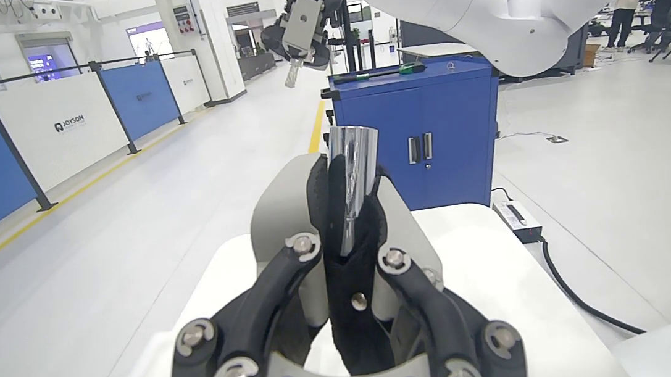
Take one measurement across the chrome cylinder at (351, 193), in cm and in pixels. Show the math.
Real size: about 4.8 cm
Opposite edges: (350, 252), (354, 126)
Size in the image = sqrt((354 - 350)^2 + (252 - 126)^2) = 126 px
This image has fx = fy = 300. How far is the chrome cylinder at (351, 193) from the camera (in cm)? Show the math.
Depth = focal length * real size / size in the image = 300 * 4.8 / 126 = 11.4 cm
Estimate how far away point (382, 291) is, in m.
0.086
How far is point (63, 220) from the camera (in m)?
2.348
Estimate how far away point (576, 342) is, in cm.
34.8
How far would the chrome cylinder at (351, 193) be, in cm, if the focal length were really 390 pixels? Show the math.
Depth = focal length * real size / size in the image = 390 * 4.8 / 126 = 14.9 cm
